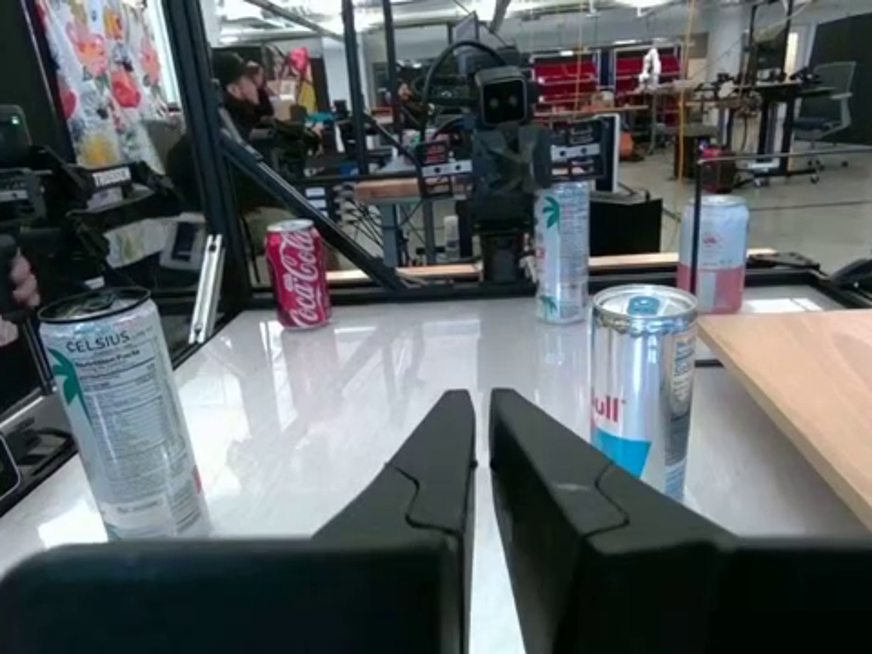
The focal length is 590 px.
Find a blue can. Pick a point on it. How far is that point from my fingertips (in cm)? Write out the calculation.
Where the fingertips would meet: at (480, 429), depth ≈ 10.9 cm
Blue can: at (642, 386), depth ≈ 29.2 cm
Forward = object depth - fingertip depth = 29.2 - 10.9 = 18.3 cm
Right of the fingertips ≈ 9.8 cm
Down from the fingertips ≈ 1.0 cm
Distance = √(forward² + right² + down²) = √(18.3² + 9.8² + 1.0²) = 20.8 cm
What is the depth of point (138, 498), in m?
0.324
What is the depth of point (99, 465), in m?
0.315
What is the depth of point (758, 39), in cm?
370.3
